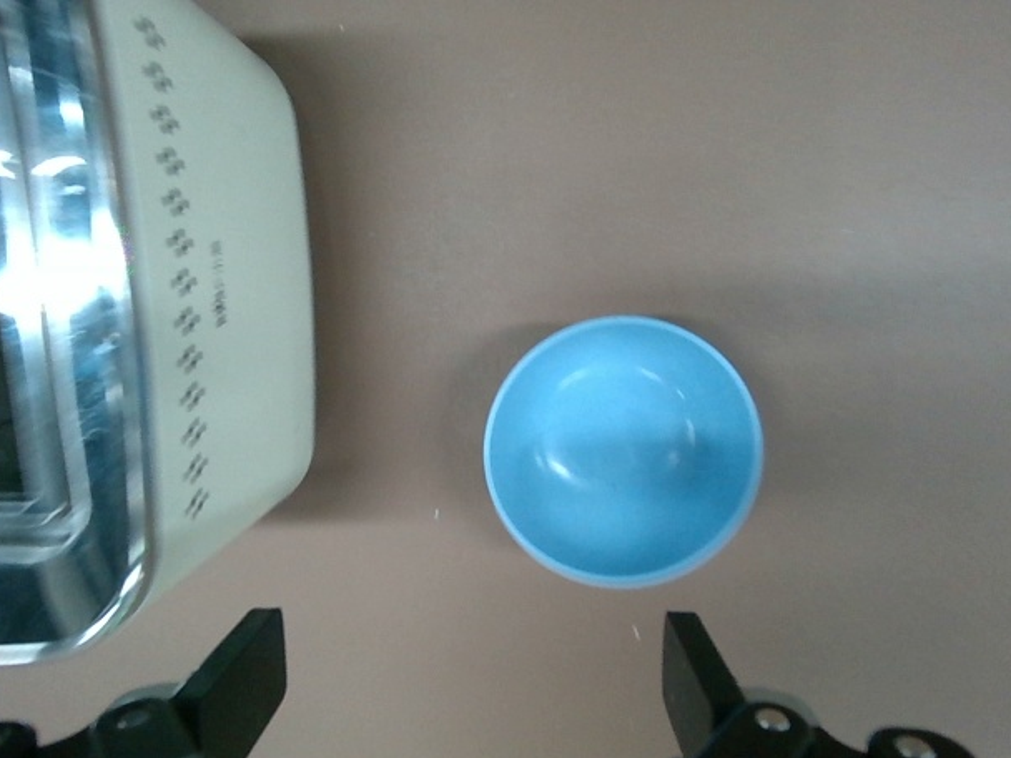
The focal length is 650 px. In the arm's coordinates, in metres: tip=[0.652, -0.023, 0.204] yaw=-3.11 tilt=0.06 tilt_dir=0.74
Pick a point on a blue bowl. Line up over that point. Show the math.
Blue bowl: pixel (626, 439)
Spot straight below the gripper: (509, 486)
Offset right in the picture ≈ 0.062 m
Offset up in the picture ≈ 0.018 m
Picture right, in the arm's axes = (cos(yaw), sin(yaw)) = (cos(-3.11), sin(-3.11)) = (-1.000, -0.032)
Picture up, in the arm's axes = (-sin(yaw), cos(yaw)) = (0.032, -1.000)
Move = offset right × picture right + offset up × picture up = 0.062 × (-1.000, -0.032) + 0.018 × (0.032, -1.000) = (-0.061, -0.020) m
Target = tip + move = (0.652, -0.023) + (-0.061, -0.020) = (0.591, -0.043) m
Length of the move = √((-0.061)² + (-0.020)²) = 0.064 m
Lined up to begin with (within 0.02 m)? 0.064 ≥ 0.02, so no
